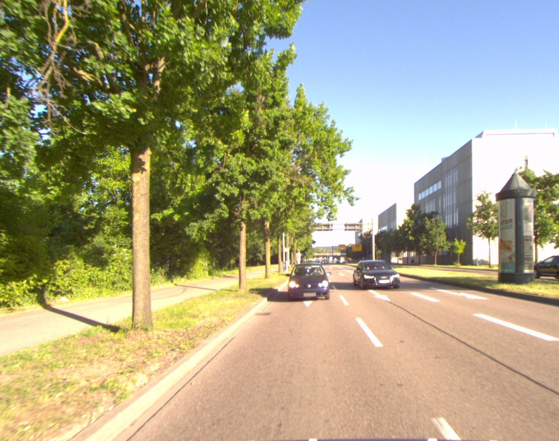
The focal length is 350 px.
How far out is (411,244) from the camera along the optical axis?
7155 centimetres

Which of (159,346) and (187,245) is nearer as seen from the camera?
(159,346)

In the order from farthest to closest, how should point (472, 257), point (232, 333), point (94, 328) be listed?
point (472, 257)
point (94, 328)
point (232, 333)

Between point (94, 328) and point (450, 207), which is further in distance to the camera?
point (450, 207)

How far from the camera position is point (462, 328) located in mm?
7644

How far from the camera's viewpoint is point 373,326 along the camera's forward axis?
8.34 metres

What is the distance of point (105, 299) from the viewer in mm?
14281

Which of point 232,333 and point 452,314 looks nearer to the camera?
point 232,333

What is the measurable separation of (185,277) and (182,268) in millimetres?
882

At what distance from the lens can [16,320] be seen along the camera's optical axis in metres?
9.50

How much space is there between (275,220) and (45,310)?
816 inches

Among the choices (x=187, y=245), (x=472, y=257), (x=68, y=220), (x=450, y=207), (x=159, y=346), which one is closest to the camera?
(x=159, y=346)

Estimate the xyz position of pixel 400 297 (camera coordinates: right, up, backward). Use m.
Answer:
(5.12, -3.21, -14.06)

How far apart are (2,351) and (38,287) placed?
167 inches

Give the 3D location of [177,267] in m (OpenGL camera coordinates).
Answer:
(-6.07, -2.95, -22.09)

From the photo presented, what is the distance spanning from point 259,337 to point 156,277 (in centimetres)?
1238

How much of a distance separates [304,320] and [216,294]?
7671mm

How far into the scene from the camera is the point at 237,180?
44.5 ft

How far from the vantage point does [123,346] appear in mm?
6597

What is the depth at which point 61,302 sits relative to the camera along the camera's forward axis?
12.2 metres

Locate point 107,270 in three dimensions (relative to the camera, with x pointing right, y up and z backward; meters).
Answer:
(-6.83, -2.07, -14.95)

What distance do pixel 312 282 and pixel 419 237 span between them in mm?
60733

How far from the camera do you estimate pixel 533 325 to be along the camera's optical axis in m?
7.51
